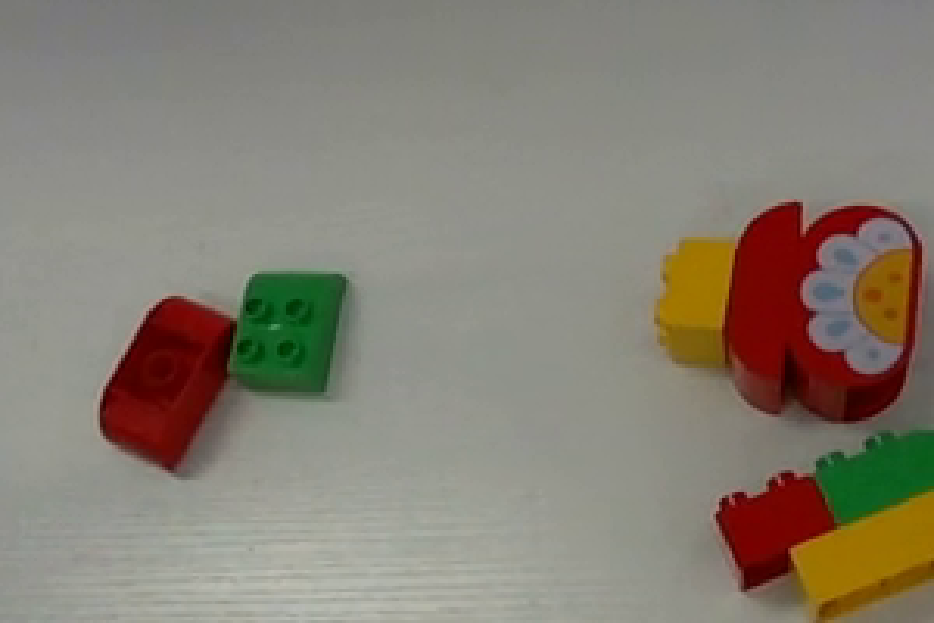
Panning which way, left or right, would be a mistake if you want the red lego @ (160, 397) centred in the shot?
right
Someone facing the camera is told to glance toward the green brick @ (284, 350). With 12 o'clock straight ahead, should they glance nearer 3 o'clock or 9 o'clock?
3 o'clock
